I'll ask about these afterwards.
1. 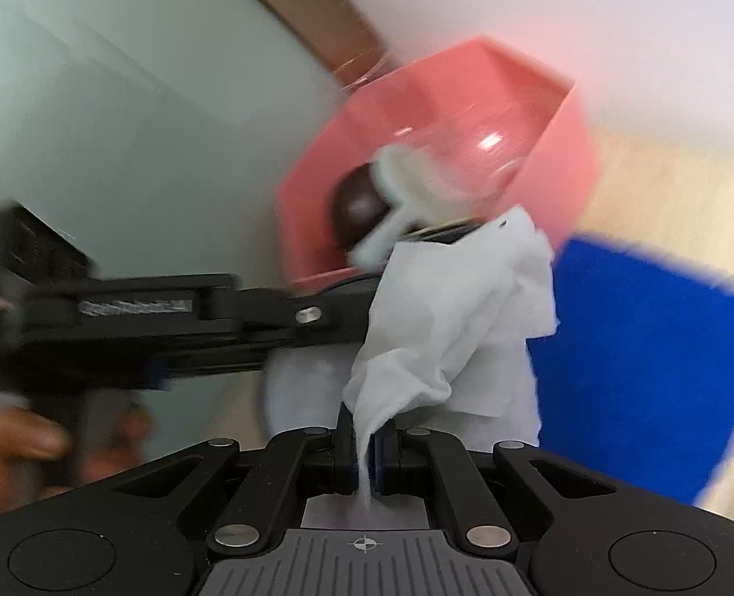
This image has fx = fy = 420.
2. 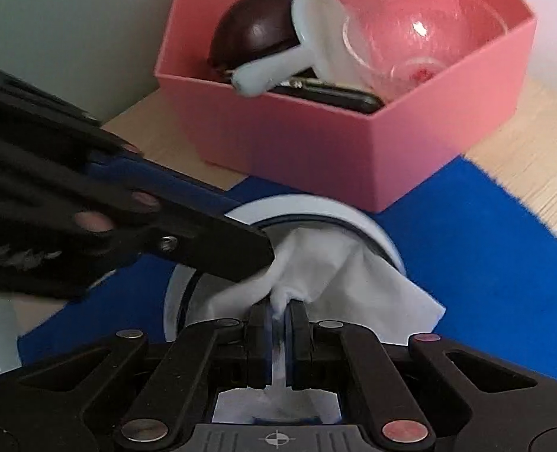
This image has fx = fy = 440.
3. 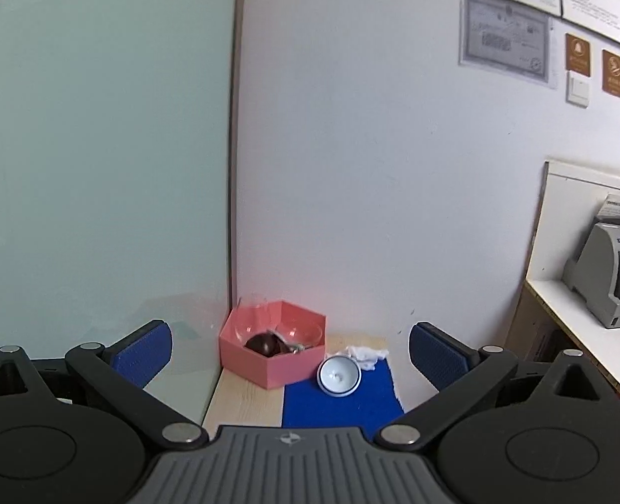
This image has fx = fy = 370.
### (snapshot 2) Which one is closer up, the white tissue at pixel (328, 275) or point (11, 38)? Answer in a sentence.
The nearer to the camera, of the white tissue at pixel (328, 275) and point (11, 38), is the white tissue at pixel (328, 275).

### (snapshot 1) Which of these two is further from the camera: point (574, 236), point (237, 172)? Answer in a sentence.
Of the pair point (574, 236) and point (237, 172), the one farther out is point (237, 172).

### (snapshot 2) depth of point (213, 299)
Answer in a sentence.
The distance between the lens and point (213, 299) is 132 millimetres.

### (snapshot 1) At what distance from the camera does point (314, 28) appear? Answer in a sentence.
Judging by eye, point (314, 28) is 359 millimetres from the camera.

